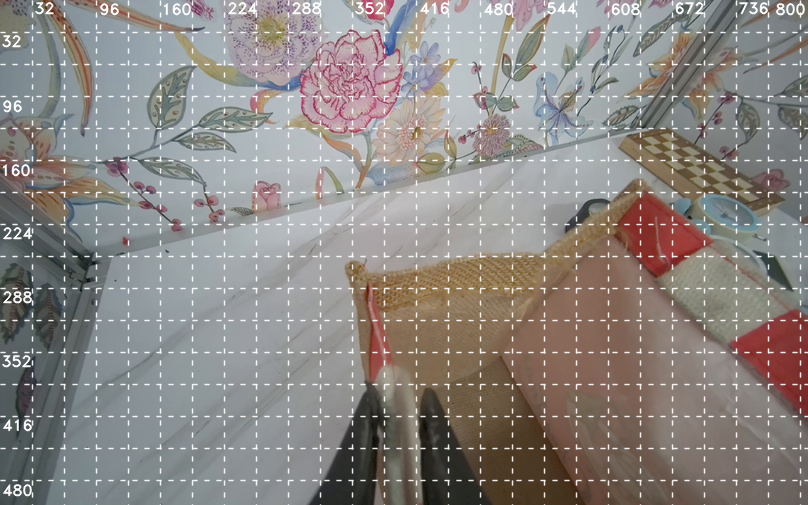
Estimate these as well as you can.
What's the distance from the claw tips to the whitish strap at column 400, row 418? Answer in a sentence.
The gap between the jaw tips and the whitish strap at column 400, row 418 is about 1.1 cm.

